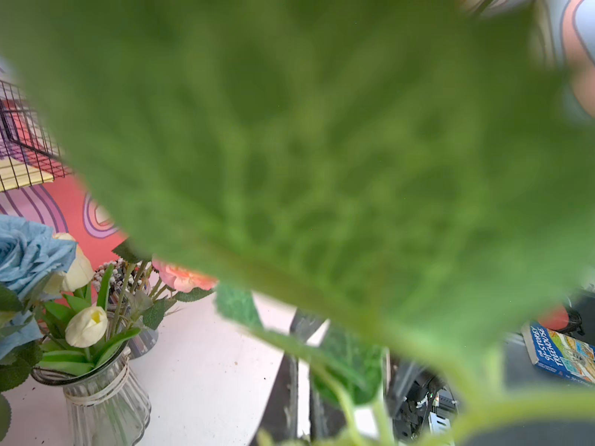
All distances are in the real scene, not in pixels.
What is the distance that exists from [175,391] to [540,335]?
0.945 meters

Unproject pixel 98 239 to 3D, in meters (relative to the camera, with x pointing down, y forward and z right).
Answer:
(0.038, 0.630, -0.496)

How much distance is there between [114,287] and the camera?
358mm

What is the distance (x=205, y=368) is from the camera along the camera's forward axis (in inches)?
20.48

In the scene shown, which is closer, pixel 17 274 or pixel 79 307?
pixel 17 274

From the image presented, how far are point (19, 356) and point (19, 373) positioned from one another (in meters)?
0.013

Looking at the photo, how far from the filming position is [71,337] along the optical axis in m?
0.249

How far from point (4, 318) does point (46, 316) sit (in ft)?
0.465

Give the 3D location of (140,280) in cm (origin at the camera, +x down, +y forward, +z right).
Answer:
(6.2, 29.0, -18.0)

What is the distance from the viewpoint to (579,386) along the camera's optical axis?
0.609m

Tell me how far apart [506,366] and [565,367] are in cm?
15.0

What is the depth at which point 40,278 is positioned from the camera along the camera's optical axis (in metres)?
0.198

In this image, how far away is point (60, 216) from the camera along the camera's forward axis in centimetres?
54.3

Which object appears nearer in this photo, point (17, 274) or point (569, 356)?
point (17, 274)

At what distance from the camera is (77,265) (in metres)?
0.292

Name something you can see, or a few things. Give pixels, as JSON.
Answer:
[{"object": "glass vase", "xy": [105, 401]}, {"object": "leaf", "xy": [310, 173]}]

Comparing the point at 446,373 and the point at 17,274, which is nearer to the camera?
the point at 446,373

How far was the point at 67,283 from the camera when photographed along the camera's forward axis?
0.286 metres
